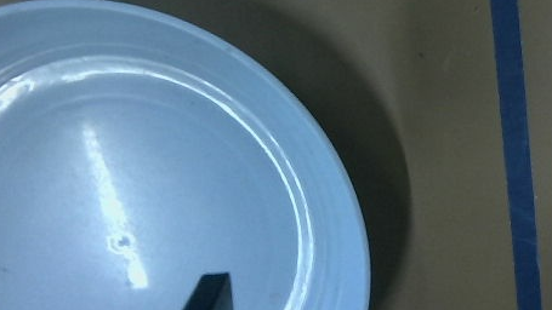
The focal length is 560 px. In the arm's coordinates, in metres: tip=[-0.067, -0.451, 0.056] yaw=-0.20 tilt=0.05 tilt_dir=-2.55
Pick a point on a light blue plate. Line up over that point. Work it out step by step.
Light blue plate: at (142, 159)
Where the gripper would land: (395, 206)
Gap right in the picture ≈ -0.095 m
Gap up in the picture ≈ 0.022 m
Picture right, in the arm's axes = (cos(yaw), sin(yaw)) = (cos(-0.20), sin(-0.20)) = (0.980, -0.199)
Picture up, in the arm's axes = (-sin(yaw), cos(yaw)) = (0.199, 0.980)
Move = gap right · picture right + gap up · picture up = -0.095 · (0.980, -0.199) + 0.022 · (0.199, 0.980) = (-0.089, 0.040) m
Target = tip + move = (-0.067, -0.451) + (-0.089, 0.040) = (-0.156, -0.411) m
Length of the move = √((-0.089)² + 0.040²) = 0.098 m
Lined up to begin with (within 0.02 m)? 0.098 ≥ 0.02, so no
